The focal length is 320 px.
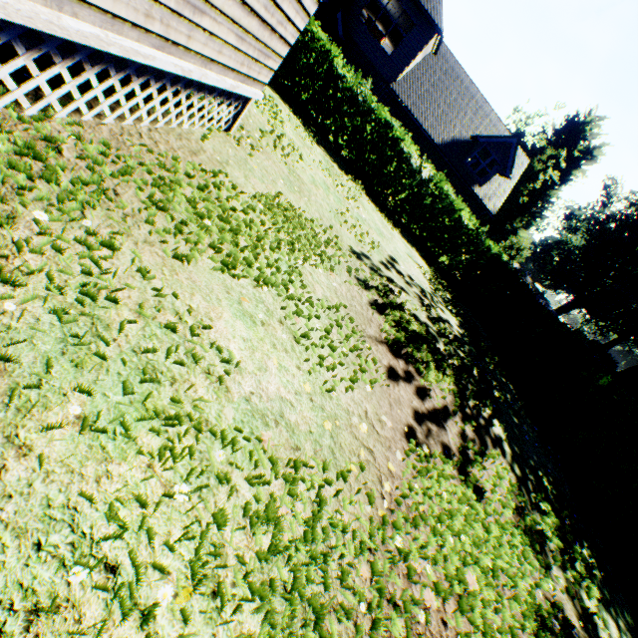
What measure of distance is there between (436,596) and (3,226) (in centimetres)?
421

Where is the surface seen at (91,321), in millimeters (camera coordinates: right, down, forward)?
(-1456, 16, 2039)

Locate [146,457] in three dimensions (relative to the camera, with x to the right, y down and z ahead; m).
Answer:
(-1.01, 0.80, 1.86)

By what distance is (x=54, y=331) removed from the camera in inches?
73.4

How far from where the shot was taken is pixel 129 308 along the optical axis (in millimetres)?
2271

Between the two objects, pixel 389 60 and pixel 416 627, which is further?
pixel 389 60

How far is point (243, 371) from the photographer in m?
2.73

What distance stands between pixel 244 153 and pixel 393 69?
18513 mm

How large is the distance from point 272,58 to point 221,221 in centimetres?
331

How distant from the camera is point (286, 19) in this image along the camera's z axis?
4664mm

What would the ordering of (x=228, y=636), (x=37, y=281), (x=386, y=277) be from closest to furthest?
(x=228, y=636) → (x=37, y=281) → (x=386, y=277)

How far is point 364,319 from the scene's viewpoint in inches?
210

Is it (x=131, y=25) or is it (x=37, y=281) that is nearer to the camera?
(x=37, y=281)

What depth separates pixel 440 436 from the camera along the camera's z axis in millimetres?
4715

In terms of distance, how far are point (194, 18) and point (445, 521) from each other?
5.90 meters

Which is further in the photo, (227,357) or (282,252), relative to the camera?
(282,252)

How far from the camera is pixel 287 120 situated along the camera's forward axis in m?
10.4

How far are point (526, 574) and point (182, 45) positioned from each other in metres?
7.25

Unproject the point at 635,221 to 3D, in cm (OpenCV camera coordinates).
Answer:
(4862, -1493, 4900)

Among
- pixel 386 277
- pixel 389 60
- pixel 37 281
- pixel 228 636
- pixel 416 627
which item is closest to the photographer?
pixel 228 636

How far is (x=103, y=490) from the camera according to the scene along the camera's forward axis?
5.37 feet

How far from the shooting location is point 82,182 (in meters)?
2.64

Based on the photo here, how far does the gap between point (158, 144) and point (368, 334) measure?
3916mm
